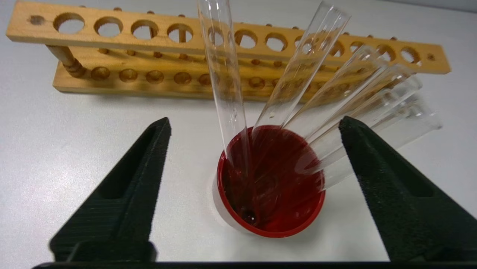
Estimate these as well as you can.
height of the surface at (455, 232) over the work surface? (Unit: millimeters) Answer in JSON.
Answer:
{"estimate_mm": 196}
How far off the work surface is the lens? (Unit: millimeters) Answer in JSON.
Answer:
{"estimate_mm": 256}
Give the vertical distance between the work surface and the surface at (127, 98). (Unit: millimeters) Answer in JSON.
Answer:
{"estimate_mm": 0}
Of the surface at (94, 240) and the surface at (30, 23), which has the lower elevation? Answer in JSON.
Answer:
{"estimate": "surface at (30, 23)"}
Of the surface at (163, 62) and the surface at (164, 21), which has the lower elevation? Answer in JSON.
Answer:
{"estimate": "surface at (163, 62)"}
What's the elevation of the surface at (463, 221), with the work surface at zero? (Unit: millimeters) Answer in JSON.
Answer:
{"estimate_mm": 194}
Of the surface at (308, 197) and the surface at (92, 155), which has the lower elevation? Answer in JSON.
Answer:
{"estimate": "surface at (92, 155)"}
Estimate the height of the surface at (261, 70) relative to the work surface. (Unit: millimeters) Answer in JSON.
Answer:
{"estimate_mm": 15}
